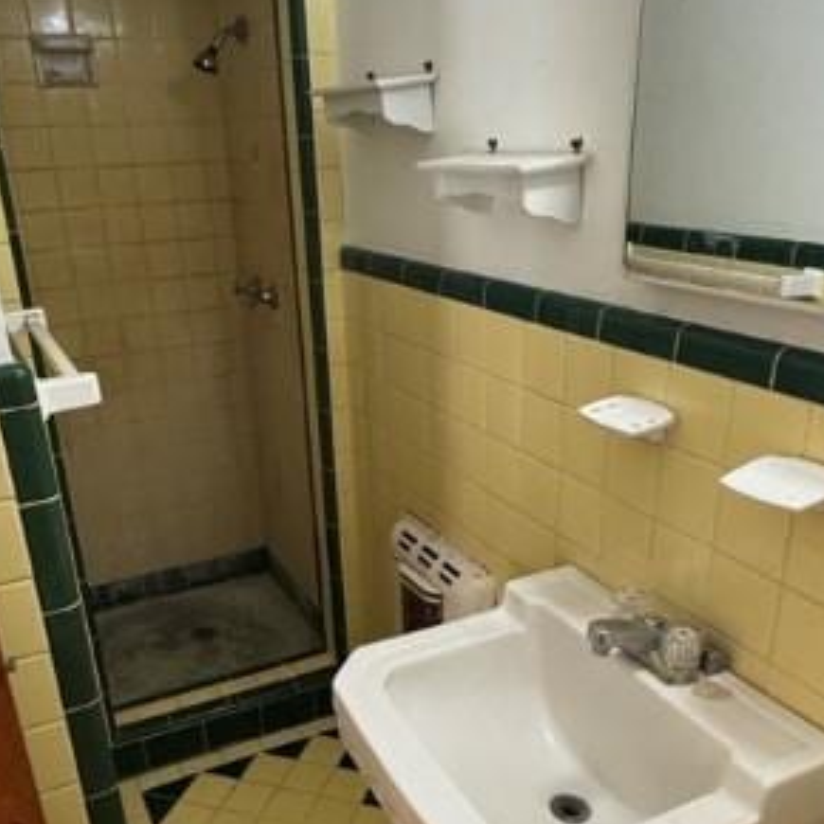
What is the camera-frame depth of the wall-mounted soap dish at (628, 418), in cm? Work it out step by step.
Opposite edges: (579, 408), (675, 427)
Physical size across the line of sight ≈ 12.5 cm
Apparent size = √((675 − 579)² + (427 − 408)²) = 98 px
Focal length ≈ 850 px
Depth = focal length × physical size / apparent size = 850 × 12.5 / 98 = 108.4 cm
